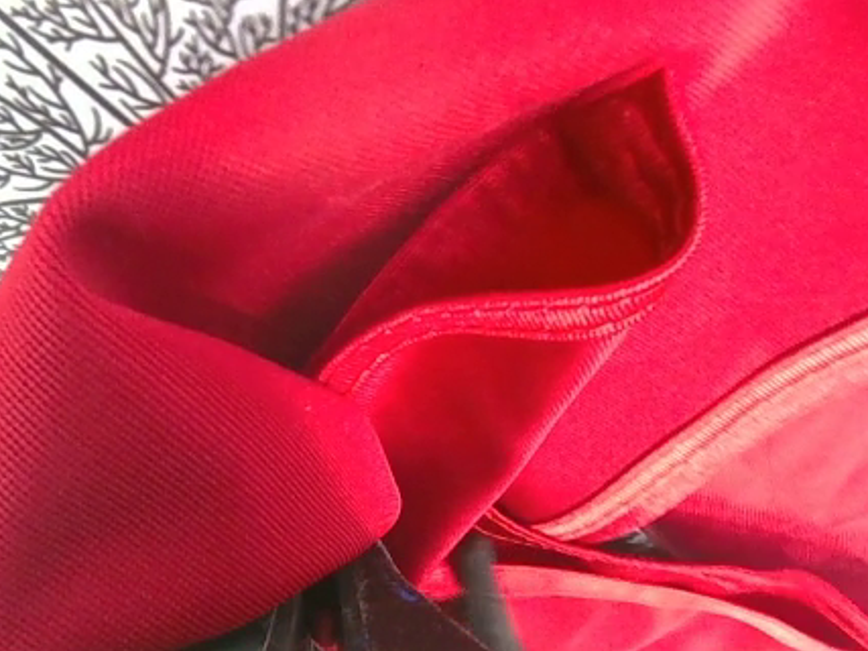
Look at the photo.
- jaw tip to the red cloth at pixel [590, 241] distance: 7.3 centimeters
